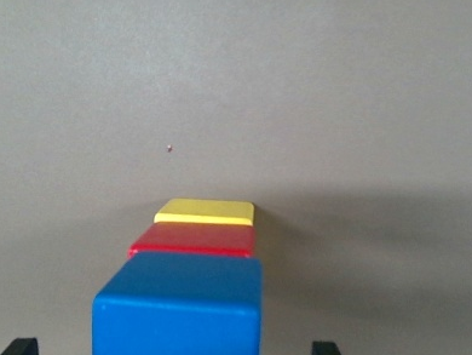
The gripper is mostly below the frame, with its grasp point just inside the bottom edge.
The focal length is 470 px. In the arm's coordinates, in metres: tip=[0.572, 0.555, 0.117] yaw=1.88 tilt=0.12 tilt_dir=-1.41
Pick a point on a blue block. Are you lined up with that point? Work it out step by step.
Blue block: at (174, 309)
Spot straight below the gripper: (180, 354)
Gap right in the image ≈ 0.005 m
Gap up in the image ≈ 0.029 m
Image right, in the arm's axes = (cos(yaw), sin(yaw)) = (cos(1.88), sin(1.88)) = (-0.304, 0.953)
Image up, in the arm's axes = (-sin(yaw), cos(yaw)) = (-0.953, -0.304)
Move = gap right × image right + gap up × image up = 0.005 × (-0.304, 0.953) + 0.029 × (-0.953, -0.304) = (-0.029, -0.004) m
Goal = tip + move = (0.572, 0.555) + (-0.029, -0.004) = (0.543, 0.551) m
Length of the move = √((-0.029)² + (-0.004)²) = 0.029 m
Lined up (within 0.02 m)? 0.029 ≥ 0.02, so no
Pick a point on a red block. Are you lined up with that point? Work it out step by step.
Red block: at (190, 242)
Spot straight below the gripper: (180, 354)
Gap right in the image ≈ 0.002 m
Gap up in the image ≈ 0.036 m
Image right, in the arm's axes = (cos(yaw), sin(yaw)) = (cos(1.88), sin(1.88)) = (-0.304, 0.953)
Image up, in the arm's axes = (-sin(yaw), cos(yaw)) = (-0.953, -0.304)
Move = gap right × image right + gap up × image up = 0.002 × (-0.304, 0.953) + 0.036 × (-0.953, -0.304) = (-0.035, -0.009) m
Goal = tip + move = (0.572, 0.555) + (-0.035, -0.009) = (0.537, 0.546) m
Length of the move = √((-0.035)² + (-0.009)²) = 0.036 m
Lined up (within 0.02 m)? 0.036 ≥ 0.02, so no
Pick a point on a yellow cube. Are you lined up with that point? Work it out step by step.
Yellow cube: at (205, 211)
Spot straight below the gripper: (180, 354)
Gap right in the image ≈ -0.002 m
Gap up in the image ≈ 0.036 m
Image right, in the arm's axes = (cos(yaw), sin(yaw)) = (cos(1.88), sin(1.88)) = (-0.304, 0.953)
Image up, in the arm's axes = (-sin(yaw), cos(yaw)) = (-0.953, -0.304)
Move = gap right × image right + gap up × image up = -0.002 × (-0.304, 0.953) + 0.036 × (-0.953, -0.304) = (-0.034, -0.013) m
Goal = tip + move = (0.572, 0.555) + (-0.034, -0.013) = (0.538, 0.542) m
Length of the move = √((-0.034)² + (-0.013)²) = 0.036 m
Lined up (within 0.02 m)? 0.036 ≥ 0.02, so no
